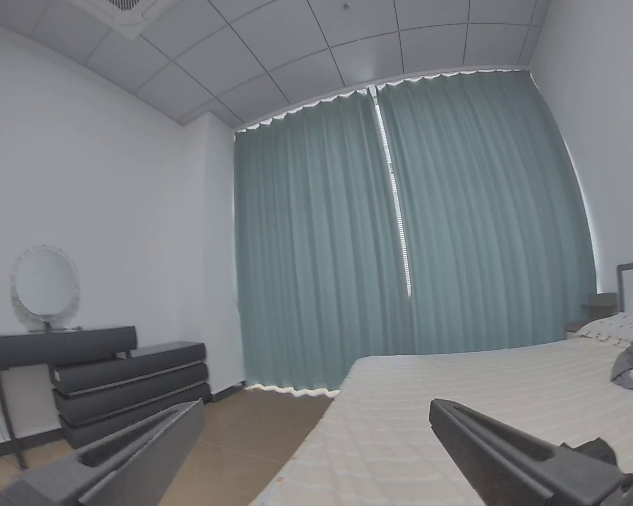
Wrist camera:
Can you tell me whether the spot at pixel [454, 147] or the spot at pixel [401, 375] is closer to the camera? Answer in a sentence.
Of the two, the spot at pixel [454, 147] and the spot at pixel [401, 375], the one nearest the camera is the spot at pixel [401, 375].

Camera distance of the spot at pixel [176, 308] (m)? Answer in a sentence.
From the viewpoint of this photo, the spot at pixel [176, 308] is 2.08 m away.

Give me the range from the camera to the spot at pixel [159, 356]. (Unit: m) Answer in a sentence.
The estimated depth of the spot at pixel [159, 356] from the camera is 1.50 m.

Give me the range from the camera to the spot at pixel [278, 290]. (Unit: m) Answer in a sentence.
The camera sees the spot at pixel [278, 290] at a depth of 2.27 m.

What's the depth to the spot at pixel [303, 158] (m)? Answer in a sentence.
The spot at pixel [303, 158] lies at roughly 2.41 m from the camera.

distance camera the spot at pixel [199, 170]
(Unit: m) Answer in a sentence.
In this image, the depth of the spot at pixel [199, 170] is roughly 2.26 m.

